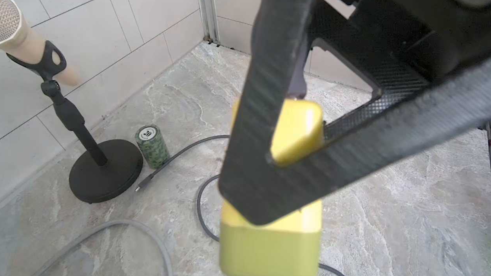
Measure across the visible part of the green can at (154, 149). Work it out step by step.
Real size: about 6.8 cm
Opposite edges: (143, 126), (162, 164)
Apparent size = sqrt((162 - 143)^2 + (164 - 126)^2) = 42 px
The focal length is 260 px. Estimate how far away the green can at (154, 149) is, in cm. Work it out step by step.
Depth = focal length * real size / apparent size = 260 * 6.8 / 42 = 42.1 cm
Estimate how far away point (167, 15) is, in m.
0.62
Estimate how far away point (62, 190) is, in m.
0.43
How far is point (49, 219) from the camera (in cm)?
39.5
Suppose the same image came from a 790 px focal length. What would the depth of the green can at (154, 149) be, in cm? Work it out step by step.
Depth = focal length * real size / apparent size = 790 * 6.8 / 42 = 127.9 cm
